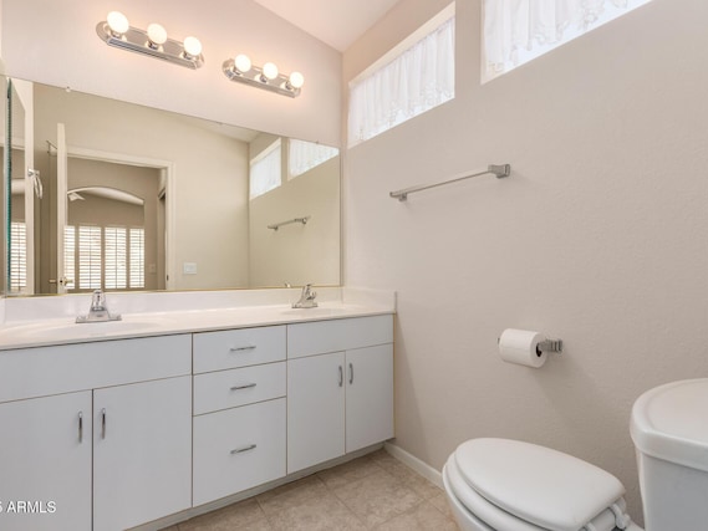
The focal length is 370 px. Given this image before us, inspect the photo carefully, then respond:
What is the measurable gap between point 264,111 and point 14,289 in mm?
1485

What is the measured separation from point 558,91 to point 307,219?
153cm

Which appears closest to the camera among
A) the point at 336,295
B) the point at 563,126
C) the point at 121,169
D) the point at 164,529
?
the point at 563,126

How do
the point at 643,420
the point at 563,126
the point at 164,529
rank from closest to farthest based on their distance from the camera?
the point at 643,420 → the point at 563,126 → the point at 164,529

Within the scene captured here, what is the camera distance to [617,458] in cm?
109

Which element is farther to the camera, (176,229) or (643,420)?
(176,229)

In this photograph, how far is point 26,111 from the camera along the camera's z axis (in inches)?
63.8

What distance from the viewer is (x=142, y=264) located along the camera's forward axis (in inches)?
73.0

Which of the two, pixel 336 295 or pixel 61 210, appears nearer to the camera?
pixel 61 210

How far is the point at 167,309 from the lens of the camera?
189 centimetres

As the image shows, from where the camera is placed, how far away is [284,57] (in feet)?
7.41

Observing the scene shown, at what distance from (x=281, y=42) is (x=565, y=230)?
1.98 m

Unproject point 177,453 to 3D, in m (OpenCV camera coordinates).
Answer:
(-0.66, 0.71, 1.40)

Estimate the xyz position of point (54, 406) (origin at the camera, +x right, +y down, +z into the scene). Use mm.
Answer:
(-961, 452, 1209)

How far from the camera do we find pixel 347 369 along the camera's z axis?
1.84 metres

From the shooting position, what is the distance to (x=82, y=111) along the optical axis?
1.72 metres

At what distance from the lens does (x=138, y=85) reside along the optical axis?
1848 millimetres

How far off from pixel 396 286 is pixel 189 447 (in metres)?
1.18

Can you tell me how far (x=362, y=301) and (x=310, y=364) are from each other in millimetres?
621

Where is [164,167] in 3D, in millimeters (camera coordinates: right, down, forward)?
(-971, -506, 1921)

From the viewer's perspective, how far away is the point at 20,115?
62.7 inches

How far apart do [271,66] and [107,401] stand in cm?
187
